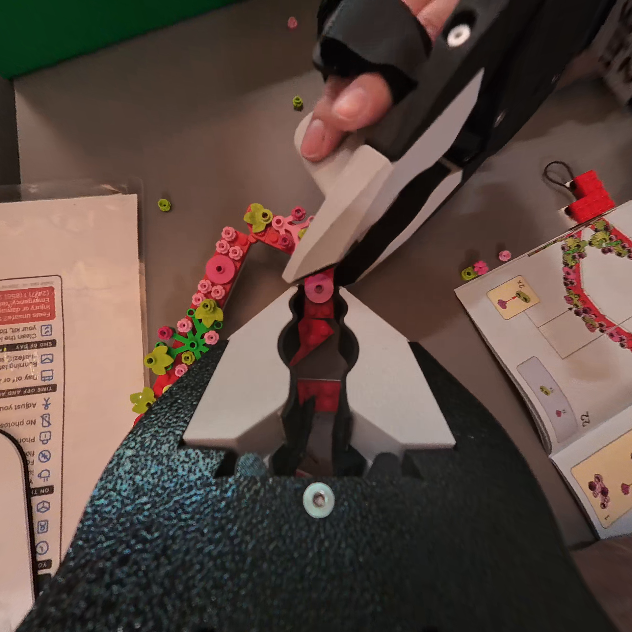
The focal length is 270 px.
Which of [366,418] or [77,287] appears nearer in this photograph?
[366,418]

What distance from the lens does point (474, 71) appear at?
8.5 centimetres

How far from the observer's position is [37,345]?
0.160m

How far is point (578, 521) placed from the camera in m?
0.169

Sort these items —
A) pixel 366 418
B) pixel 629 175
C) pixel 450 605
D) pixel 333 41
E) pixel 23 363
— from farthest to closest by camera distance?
pixel 629 175
pixel 23 363
pixel 333 41
pixel 366 418
pixel 450 605

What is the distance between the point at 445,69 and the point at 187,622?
0.138 metres

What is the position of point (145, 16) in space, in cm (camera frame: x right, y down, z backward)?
(-12.3, -21.6, -19.1)

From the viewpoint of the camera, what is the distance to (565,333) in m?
0.187

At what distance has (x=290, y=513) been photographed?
0.048 m

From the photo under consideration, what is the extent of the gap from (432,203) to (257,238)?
9.9 centimetres

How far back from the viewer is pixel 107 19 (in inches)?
7.18

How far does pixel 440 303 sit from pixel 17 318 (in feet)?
0.885

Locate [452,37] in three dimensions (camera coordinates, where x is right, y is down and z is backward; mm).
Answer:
(42, -86, -82)

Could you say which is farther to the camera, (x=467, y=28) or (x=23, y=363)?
(x=23, y=363)

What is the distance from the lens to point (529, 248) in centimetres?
19.7

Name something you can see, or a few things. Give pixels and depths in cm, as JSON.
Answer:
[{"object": "printed card", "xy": [39, 359], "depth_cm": 15.9}, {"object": "open instruction booklet", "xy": [554, 342], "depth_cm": 18.5}, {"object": "table", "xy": [171, 137], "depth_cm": 18.9}, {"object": "round magenta stud", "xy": [318, 289], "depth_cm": 14.3}]

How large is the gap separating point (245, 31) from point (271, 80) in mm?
48

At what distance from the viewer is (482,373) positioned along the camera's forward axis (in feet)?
0.590
